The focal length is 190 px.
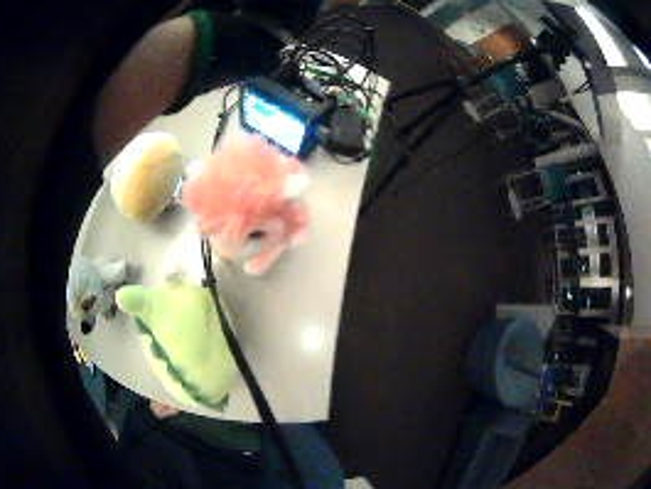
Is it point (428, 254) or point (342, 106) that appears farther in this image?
point (428, 254)

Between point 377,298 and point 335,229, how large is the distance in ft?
2.60

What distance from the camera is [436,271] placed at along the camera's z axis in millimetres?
1086

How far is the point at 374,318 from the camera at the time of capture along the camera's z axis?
0.96 meters

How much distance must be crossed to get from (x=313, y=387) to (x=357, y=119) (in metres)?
0.48

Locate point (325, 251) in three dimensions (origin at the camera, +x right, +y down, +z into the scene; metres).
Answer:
(0.000, 0.011, 0.295)

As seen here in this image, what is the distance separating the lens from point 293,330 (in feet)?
0.87

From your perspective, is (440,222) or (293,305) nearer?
(293,305)

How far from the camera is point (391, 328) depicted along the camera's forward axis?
37.99 inches

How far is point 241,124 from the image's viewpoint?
27.0cm

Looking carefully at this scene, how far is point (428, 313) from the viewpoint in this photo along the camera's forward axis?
1029 mm

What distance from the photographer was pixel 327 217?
0.996ft

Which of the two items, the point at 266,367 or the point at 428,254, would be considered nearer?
the point at 266,367

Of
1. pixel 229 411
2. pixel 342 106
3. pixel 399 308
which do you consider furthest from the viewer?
pixel 399 308

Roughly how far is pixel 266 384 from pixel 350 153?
1.356 feet

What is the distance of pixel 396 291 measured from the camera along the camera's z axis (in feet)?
3.30

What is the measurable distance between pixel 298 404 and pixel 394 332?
886mm

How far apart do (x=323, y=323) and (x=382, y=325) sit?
2.684ft

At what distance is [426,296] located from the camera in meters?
1.04

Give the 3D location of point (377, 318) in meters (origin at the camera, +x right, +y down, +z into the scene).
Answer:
(0.282, 0.409, 0.958)

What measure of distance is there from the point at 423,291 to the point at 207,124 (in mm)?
1244

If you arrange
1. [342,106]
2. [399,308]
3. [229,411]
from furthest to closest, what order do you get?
[399,308] → [342,106] → [229,411]

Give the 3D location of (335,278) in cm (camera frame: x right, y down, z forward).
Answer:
(1.5, 5.5, 29.4)
